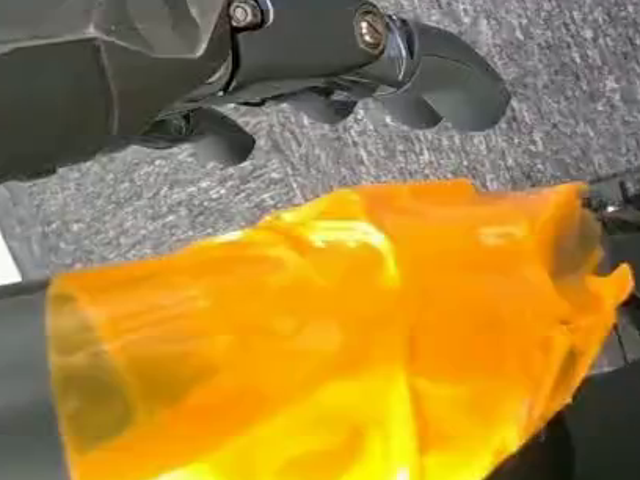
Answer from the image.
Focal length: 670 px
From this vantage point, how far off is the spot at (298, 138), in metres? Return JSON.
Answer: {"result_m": 0.760}
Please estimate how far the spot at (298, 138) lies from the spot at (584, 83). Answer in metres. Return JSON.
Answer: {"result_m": 0.308}
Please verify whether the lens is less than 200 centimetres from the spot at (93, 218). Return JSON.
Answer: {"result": true}
